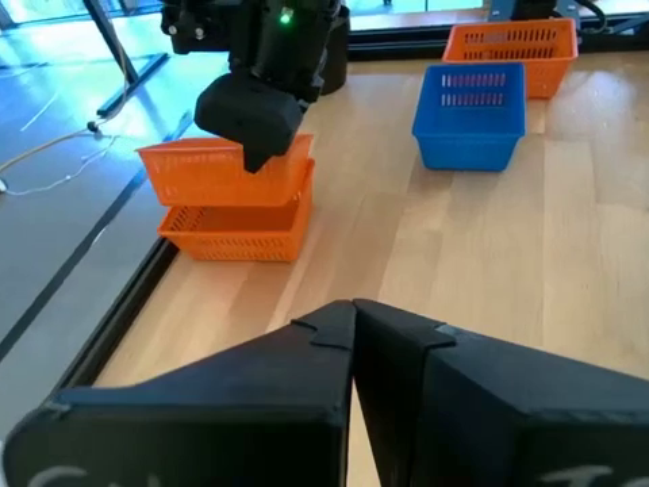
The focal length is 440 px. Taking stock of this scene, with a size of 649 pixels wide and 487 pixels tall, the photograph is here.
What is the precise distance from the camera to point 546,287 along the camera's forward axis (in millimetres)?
390

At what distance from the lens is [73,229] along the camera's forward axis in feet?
6.417

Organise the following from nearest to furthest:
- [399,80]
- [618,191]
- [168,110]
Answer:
[618,191] → [399,80] → [168,110]

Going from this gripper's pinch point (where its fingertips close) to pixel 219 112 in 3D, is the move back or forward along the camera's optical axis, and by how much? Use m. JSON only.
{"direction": "forward", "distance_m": 0.178}

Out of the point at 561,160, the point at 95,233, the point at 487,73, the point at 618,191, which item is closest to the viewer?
the point at 618,191

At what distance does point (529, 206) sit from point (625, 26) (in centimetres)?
36.4

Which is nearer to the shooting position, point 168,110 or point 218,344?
point 218,344

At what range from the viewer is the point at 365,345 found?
0.288ft

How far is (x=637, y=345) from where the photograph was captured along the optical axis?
1.119 feet

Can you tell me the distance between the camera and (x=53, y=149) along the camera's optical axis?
2.576 metres

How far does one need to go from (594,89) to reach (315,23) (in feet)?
1.543

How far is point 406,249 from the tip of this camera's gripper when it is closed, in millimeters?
348

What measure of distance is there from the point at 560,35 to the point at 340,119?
31.7cm

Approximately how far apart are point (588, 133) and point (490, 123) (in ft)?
0.371

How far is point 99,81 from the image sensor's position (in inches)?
122.81

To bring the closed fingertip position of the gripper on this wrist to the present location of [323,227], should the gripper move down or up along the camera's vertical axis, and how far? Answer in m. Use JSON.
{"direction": "up", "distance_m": 0.038}

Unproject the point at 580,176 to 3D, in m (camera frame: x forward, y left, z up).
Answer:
(0.480, -0.277, 0.073)

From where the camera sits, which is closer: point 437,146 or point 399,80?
point 437,146

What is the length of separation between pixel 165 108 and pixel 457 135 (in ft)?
8.319

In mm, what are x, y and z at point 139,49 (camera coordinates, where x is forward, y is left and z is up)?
(3217, 1379, 1448)

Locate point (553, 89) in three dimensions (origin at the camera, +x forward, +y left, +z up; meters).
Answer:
(0.579, -0.299, 0.201)

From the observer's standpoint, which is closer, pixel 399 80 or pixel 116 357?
pixel 116 357

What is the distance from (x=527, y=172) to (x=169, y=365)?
43.2cm

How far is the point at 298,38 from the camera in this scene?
305 millimetres

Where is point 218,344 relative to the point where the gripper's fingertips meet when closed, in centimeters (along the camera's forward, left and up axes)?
(29.8, 10.7, -7.5)

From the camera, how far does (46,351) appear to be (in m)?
1.474

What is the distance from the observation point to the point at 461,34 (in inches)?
25.29
